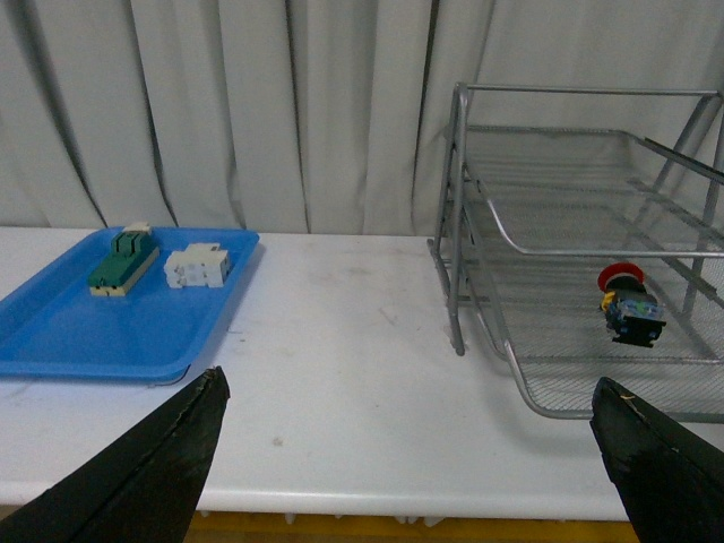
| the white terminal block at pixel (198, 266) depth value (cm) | 59.3 |
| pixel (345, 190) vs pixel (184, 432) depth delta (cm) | 61.9 |
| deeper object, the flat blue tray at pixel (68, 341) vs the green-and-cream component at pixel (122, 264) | green-and-cream component |
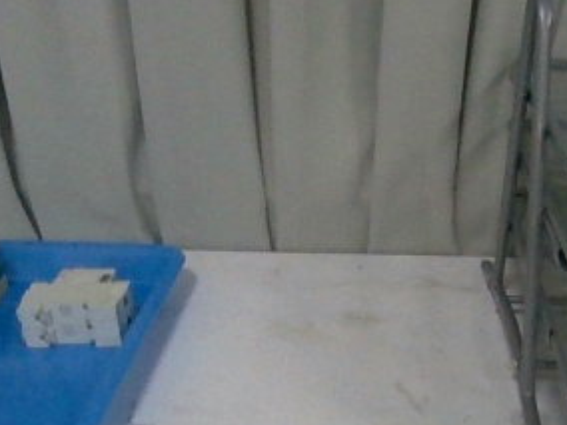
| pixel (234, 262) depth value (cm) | 74.3 |
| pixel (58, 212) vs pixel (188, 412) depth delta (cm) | 21.5 |
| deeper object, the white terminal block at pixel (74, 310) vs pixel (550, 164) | white terminal block at pixel (74, 310) |
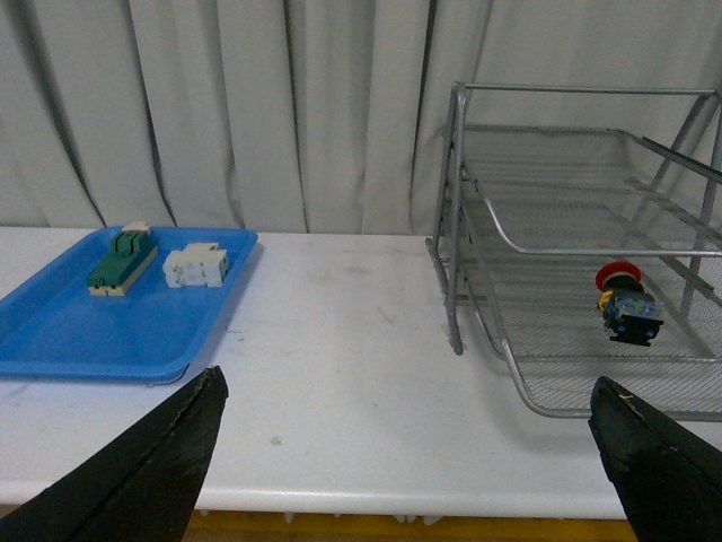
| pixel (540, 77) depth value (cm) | 59.7 |
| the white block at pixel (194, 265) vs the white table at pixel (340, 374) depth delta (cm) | 12.5 |
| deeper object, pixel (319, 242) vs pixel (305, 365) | pixel (319, 242) |
